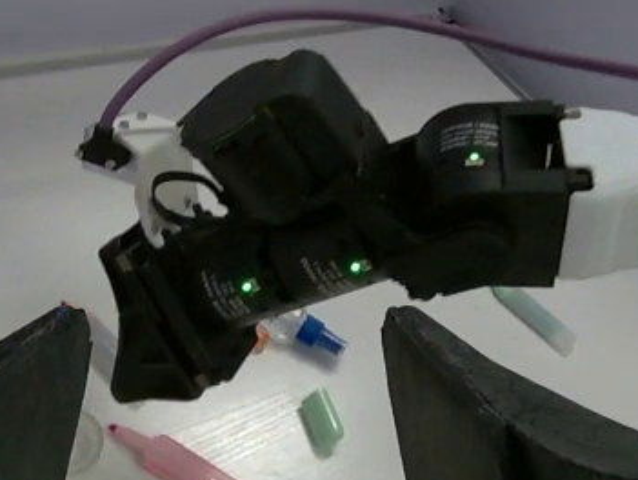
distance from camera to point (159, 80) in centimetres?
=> Roughly 75.2 cm
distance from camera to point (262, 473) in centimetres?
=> Roughly 51.1 cm
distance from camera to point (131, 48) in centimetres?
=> Roughly 78.3 cm
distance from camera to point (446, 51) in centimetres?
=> Roughly 97.1 cm
